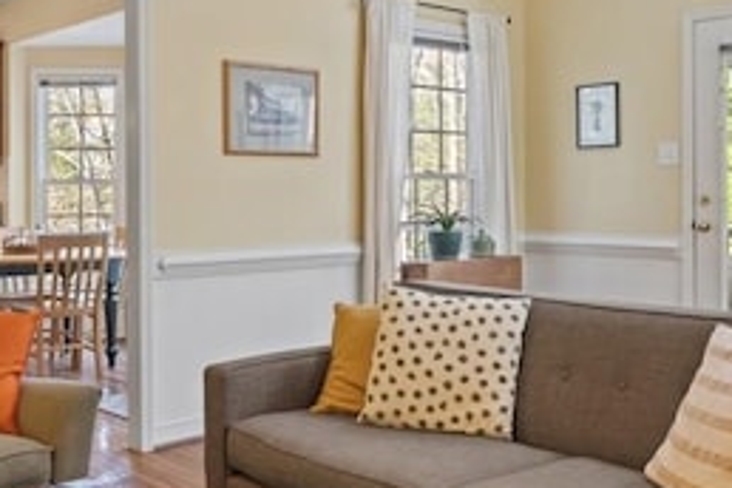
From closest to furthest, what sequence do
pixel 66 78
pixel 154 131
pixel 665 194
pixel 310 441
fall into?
pixel 310 441
pixel 154 131
pixel 665 194
pixel 66 78

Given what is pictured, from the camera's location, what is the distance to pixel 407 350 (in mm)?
2984

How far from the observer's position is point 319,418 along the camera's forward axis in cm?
304

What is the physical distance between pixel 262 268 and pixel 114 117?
3.61 metres

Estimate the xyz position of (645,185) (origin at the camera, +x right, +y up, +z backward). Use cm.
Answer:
(164, 34, -546)

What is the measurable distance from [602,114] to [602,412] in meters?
3.39

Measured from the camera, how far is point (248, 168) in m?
4.81

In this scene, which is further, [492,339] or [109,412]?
[109,412]

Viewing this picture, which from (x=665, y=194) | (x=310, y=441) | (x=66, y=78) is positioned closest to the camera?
(x=310, y=441)

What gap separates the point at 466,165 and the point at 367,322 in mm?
2859

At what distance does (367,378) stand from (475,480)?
2.51 ft

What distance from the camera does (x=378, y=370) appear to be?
3.00m

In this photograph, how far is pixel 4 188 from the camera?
791 cm

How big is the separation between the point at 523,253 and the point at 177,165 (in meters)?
2.50

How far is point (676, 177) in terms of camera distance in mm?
5298

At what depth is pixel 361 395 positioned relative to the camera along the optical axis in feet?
10.1

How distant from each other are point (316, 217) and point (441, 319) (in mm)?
2192

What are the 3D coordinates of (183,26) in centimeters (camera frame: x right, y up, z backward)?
(-84, 101, -455)

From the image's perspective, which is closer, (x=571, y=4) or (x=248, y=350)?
(x=248, y=350)

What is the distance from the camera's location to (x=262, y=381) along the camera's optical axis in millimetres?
3134

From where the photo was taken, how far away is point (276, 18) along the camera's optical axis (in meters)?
4.88

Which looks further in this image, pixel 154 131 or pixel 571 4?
pixel 571 4

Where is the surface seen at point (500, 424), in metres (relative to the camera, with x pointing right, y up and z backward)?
(0.40, -0.53, -2.81)
